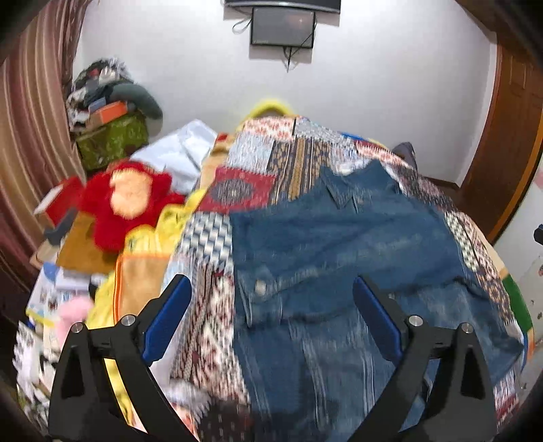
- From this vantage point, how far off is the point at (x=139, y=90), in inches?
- The depth is 40.4 inches.
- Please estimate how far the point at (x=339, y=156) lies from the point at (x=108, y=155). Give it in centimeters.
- approx 140.2 centimeters
